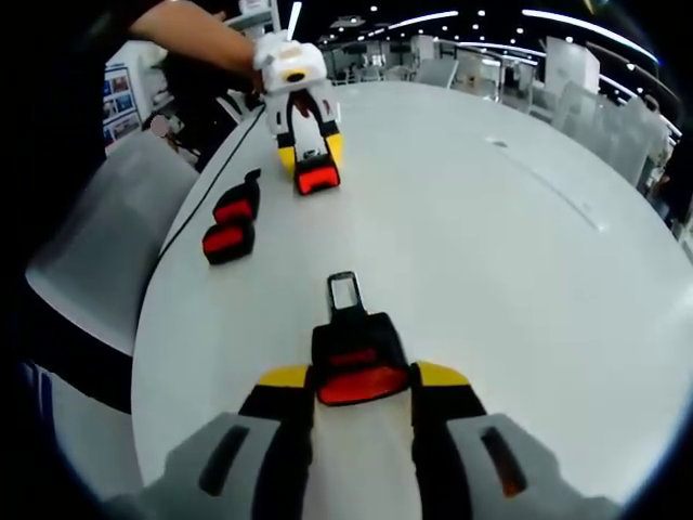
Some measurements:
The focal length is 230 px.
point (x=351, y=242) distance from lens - 20.0 cm
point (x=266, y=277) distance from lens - 18.4 cm
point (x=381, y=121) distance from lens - 44.3 cm
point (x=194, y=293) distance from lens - 18.3 cm
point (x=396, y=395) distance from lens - 11.6 cm
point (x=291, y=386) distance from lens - 8.1 cm
